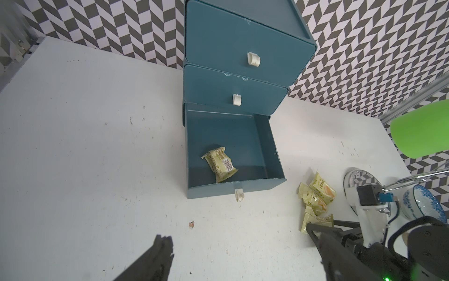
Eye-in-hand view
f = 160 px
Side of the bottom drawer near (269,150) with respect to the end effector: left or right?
Right
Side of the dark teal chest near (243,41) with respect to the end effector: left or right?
Right
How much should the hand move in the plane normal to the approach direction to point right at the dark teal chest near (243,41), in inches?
Right: 0.4 in, up: 4.5 in
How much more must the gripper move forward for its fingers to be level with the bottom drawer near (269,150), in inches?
10.3 in
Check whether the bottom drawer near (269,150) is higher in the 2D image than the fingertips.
Yes
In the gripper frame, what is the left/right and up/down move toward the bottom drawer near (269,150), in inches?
Right: 3.2 in, down: 3.2 in
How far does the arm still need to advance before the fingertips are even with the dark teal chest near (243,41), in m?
0.197 m
